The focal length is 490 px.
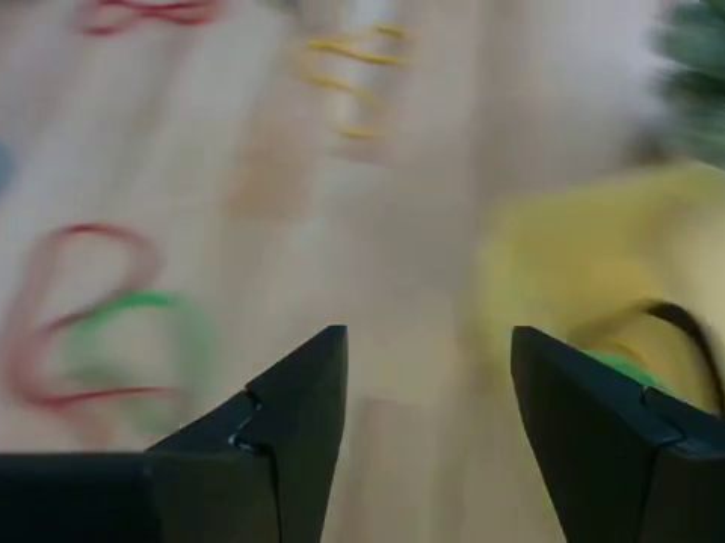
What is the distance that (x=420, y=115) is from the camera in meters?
0.30

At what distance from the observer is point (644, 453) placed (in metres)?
0.06

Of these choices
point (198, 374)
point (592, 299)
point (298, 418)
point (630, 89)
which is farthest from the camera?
point (630, 89)

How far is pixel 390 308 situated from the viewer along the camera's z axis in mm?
239

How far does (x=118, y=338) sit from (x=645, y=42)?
15.95 inches

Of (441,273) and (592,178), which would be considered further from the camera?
(592,178)

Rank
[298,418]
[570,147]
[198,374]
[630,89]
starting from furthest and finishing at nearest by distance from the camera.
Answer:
1. [630,89]
2. [570,147]
3. [198,374]
4. [298,418]

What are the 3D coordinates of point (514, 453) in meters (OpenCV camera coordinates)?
(0.067, 0.081, 0.214)

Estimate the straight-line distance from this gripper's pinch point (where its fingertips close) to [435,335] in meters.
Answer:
0.13

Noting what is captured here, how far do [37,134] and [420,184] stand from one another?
20.2 cm

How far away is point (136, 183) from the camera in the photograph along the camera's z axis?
25.6 centimetres

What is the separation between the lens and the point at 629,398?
7.1cm

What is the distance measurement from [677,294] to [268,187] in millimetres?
225

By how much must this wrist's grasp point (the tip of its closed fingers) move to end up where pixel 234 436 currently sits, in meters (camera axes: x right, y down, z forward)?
(-0.033, 0.002, -0.048)

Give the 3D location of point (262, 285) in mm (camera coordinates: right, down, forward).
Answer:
(-47, 7, 237)

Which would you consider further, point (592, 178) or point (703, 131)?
point (592, 178)

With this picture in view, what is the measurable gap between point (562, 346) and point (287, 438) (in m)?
0.06

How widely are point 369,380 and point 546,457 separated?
5.39 inches

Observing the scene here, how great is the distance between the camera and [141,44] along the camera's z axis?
0.981 ft

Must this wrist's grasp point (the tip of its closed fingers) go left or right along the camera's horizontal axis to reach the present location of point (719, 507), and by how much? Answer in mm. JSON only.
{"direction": "right", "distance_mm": 20}

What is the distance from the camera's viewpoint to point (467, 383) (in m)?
0.23

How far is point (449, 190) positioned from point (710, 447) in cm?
22.7

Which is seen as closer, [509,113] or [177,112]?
[177,112]

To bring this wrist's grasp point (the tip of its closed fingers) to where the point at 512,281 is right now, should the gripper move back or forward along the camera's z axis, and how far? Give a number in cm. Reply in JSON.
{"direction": "forward", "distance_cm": 7.7}

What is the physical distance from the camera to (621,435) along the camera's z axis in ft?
0.22

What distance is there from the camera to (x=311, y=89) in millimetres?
298

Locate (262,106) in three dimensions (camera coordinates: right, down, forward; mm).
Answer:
(-57, -96, 288)
